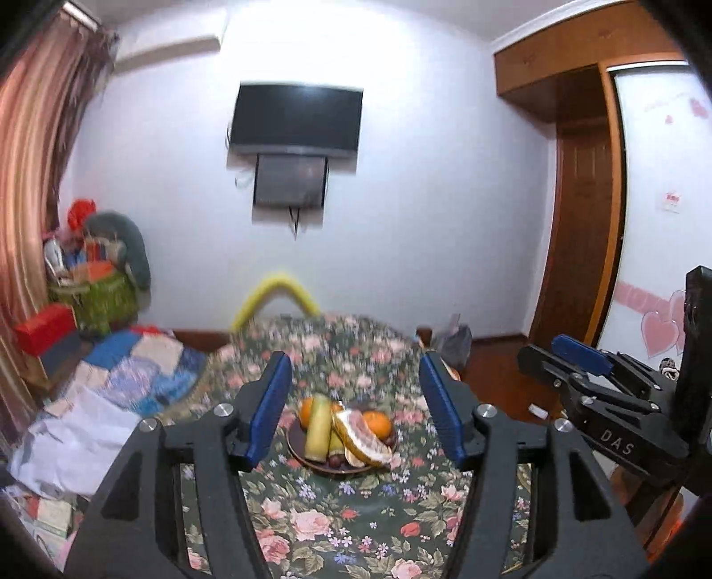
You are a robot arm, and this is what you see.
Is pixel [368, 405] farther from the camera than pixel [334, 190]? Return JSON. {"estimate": false}
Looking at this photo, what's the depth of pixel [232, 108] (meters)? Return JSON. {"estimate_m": 1.22}
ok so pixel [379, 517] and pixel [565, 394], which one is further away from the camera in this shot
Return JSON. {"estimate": "pixel [379, 517]"}
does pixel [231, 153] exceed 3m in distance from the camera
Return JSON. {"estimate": false}
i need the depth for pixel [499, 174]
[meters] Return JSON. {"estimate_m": 1.70}
